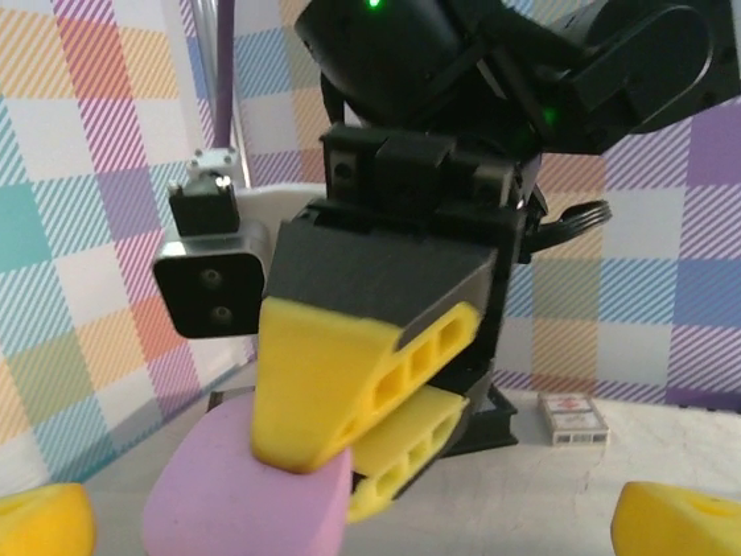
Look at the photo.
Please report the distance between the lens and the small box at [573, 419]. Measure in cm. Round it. Around 59 centimeters.
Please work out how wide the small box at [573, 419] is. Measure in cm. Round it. Around 6 centimeters.
